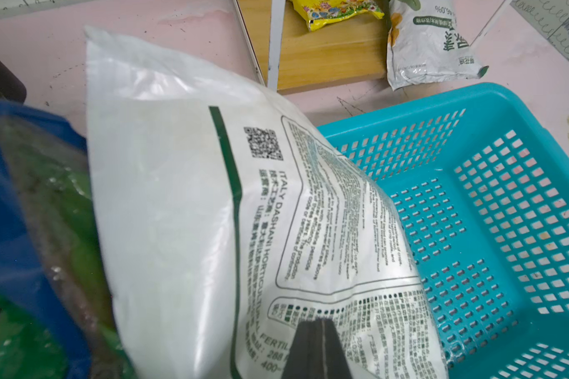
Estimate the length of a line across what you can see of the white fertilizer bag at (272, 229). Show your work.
Actual span ≈ 14.5 cm
Edge pixels: (101, 250), (396, 214)
Span in the image = √((396 - 101)² + (250 - 214)²) = 297 px
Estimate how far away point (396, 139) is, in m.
0.272
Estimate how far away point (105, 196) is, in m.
0.087
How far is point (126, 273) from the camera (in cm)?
8.5
